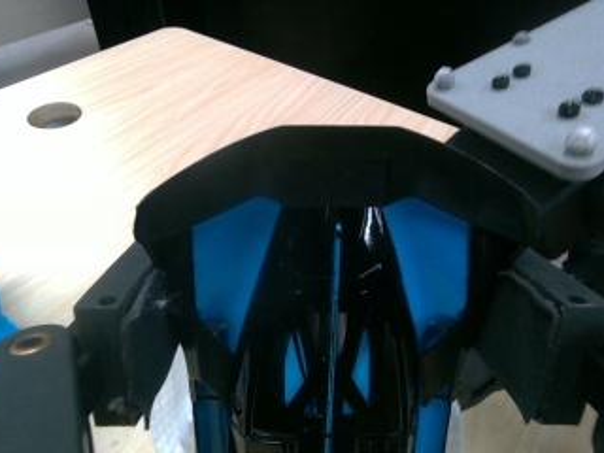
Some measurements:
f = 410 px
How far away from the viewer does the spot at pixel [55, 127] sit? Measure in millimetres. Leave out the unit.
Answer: 375
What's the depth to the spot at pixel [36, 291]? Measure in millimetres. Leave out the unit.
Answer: 253
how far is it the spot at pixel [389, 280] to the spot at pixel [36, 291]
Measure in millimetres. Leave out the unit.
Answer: 259
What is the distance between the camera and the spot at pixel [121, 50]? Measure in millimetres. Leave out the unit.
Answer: 501
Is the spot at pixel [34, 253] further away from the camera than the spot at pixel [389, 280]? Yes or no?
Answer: Yes
